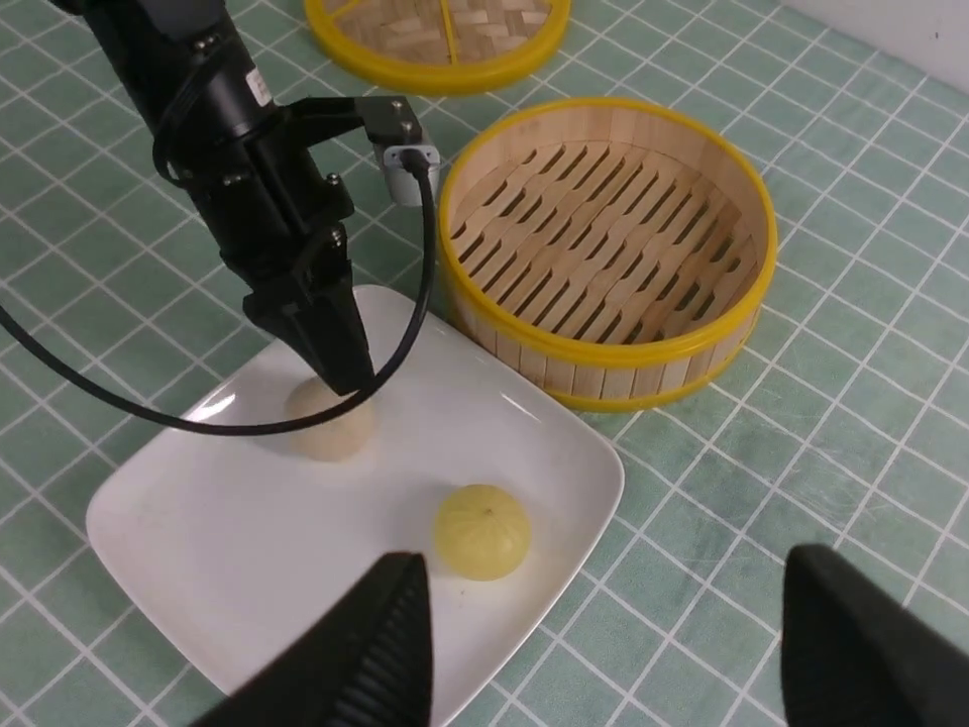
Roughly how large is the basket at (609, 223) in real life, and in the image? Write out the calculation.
Real size ~ 22.7 cm
Edge pixels: (464, 150), (745, 339)
Size in pixels = sqrt((745 - 464)**2 + (339 - 150)**2) = 339 px
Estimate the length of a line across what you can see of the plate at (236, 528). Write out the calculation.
Real size ~ 24.4 cm
Edge pixels: (209, 679), (496, 360)
Size in pixels = sqrt((496 - 209)**2 + (679 - 360)**2) = 429 px
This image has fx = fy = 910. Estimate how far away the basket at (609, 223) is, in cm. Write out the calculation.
Distance = focal length * real size / size in pixels = 910 * 22.7 / 339 = 60.9 cm
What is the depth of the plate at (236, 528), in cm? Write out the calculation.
Distance = focal length * real size / size in pixels = 910 * 24.4 / 429 = 51.8 cm
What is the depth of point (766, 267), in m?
0.58
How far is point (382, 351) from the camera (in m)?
0.60
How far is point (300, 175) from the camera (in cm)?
43.2
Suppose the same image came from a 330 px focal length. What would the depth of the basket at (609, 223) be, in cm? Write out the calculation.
Distance = focal length * real size / size in pixels = 330 * 22.7 / 339 = 22.1 cm
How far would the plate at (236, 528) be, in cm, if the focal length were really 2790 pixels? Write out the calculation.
Distance = focal length * real size / size in pixels = 2790 * 24.4 / 429 = 158.7 cm
